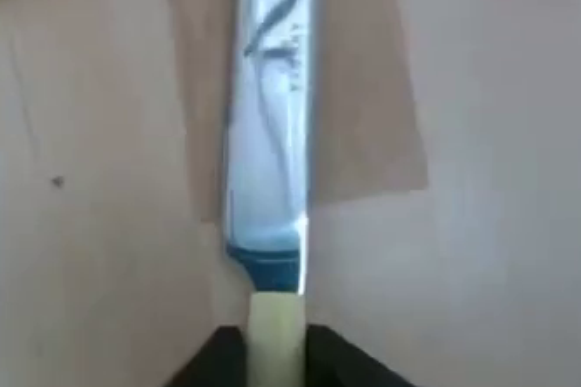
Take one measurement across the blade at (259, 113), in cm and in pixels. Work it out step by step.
Real size ≈ 1.2 cm
Edge pixels: (231, 112), (311, 116)
Size in pixels = √((311 - 231)² + (116 - 112)²) = 80 px
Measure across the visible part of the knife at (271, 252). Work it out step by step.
Real size ≈ 1.2 cm
Edge pixels: (227, 252), (305, 253)
Size in pixels = √((305 - 227)² + (253 - 252)²) = 78 px
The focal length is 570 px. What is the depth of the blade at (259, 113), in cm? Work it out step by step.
Depth = focal length · real size / size in pixels = 570 · 1.2 / 80 = 8.6 cm
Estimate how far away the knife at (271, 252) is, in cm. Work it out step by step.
Depth = focal length · real size / size in pixels = 570 · 1.2 / 78 = 8.8 cm
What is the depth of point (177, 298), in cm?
8.4
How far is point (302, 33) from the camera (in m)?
0.084
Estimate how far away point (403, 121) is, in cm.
8.6
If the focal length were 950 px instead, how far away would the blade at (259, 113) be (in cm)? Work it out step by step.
Depth = focal length · real size / size in pixels = 950 · 1.2 / 80 = 14.2 cm
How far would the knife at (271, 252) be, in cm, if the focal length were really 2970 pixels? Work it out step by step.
Depth = focal length · real size / size in pixels = 2970 · 1.2 / 78 = 45.7 cm
